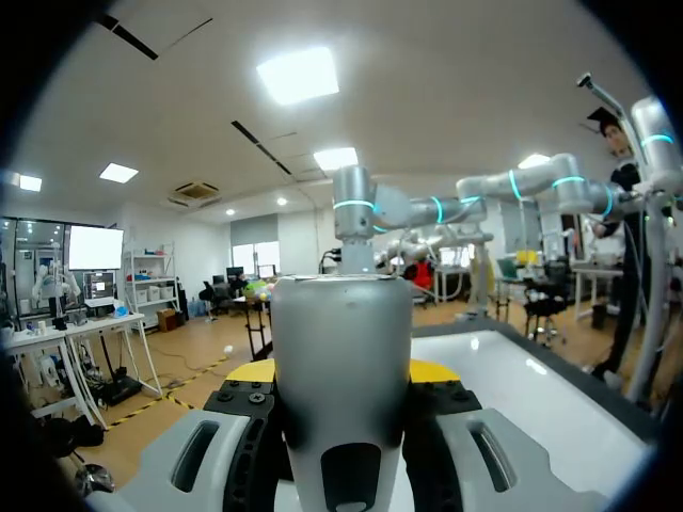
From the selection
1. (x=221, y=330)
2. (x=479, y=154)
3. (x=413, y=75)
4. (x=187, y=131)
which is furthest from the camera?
(x=221, y=330)

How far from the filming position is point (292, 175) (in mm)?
3666

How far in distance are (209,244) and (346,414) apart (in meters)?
6.012

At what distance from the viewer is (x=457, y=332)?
68.7 centimetres

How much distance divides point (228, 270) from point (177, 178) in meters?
2.906

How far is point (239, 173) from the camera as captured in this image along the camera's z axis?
3171 mm

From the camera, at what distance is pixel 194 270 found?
446.7 cm

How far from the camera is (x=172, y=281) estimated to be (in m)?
3.789

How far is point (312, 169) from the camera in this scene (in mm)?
3510

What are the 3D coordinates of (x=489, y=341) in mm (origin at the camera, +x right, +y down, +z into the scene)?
(425, 234, 550)

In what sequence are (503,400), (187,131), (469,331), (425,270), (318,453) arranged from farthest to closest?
(425,270), (187,131), (469,331), (503,400), (318,453)

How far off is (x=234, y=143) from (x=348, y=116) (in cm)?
143.3

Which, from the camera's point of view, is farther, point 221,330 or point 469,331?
point 221,330

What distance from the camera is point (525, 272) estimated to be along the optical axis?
346.3 cm

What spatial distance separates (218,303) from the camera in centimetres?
449.4

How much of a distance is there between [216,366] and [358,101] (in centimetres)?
320.9

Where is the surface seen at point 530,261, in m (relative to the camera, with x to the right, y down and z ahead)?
(3.685, -0.037, 3.425)

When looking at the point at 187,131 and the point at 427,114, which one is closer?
the point at 187,131

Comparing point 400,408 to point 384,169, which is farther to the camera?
point 384,169

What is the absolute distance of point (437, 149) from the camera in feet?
9.620

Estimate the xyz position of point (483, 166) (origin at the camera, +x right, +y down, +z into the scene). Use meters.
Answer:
(2.571, -1.816, 3.392)

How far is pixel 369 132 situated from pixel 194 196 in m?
3.489
